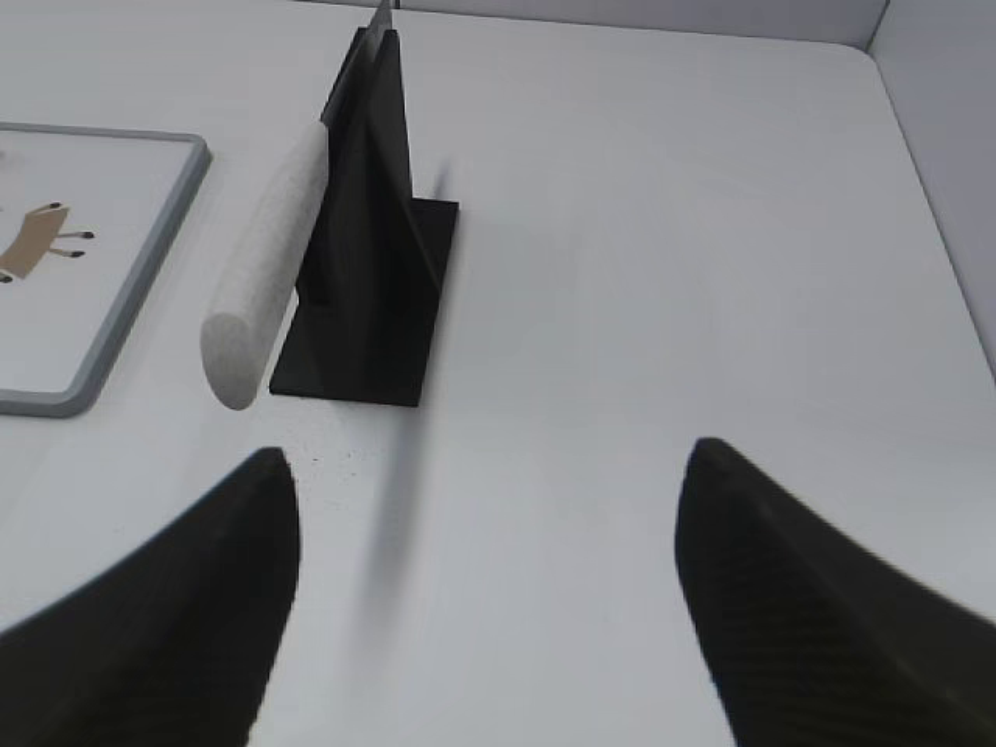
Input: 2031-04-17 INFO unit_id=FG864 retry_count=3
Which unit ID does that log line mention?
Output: FG864
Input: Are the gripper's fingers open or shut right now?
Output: The gripper is open, with a wide gap between its fingers.
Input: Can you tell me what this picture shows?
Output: A black stand with a long pale rounded object against it sits on a white surface, with part of a grey-rimmed white board to the left and two dark gripper fingers in the foreground.
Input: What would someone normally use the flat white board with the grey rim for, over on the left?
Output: Probably writing or drawing on
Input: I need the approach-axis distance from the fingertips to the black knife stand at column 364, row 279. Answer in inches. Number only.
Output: 10.0
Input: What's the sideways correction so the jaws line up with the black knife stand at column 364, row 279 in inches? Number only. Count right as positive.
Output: -2.3
